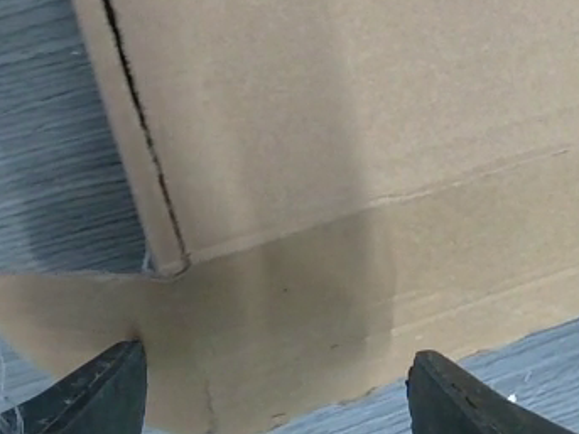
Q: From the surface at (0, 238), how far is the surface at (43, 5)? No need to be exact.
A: 0.06 m
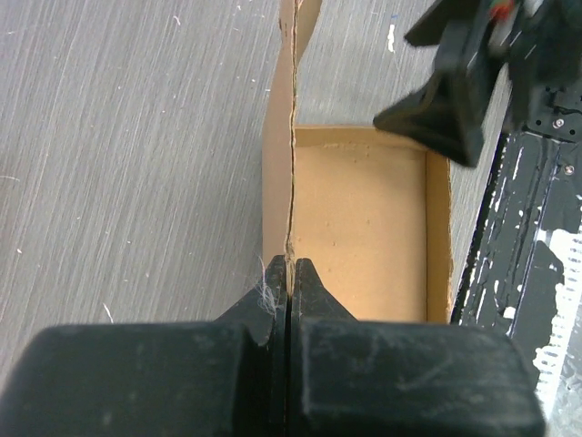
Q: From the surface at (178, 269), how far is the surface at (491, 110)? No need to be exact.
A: 0.40 m
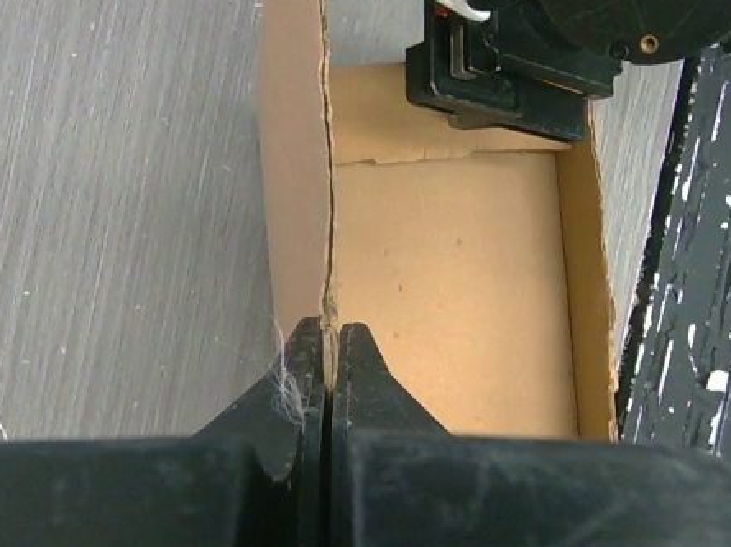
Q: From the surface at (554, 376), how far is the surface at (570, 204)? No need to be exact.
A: 0.10 m
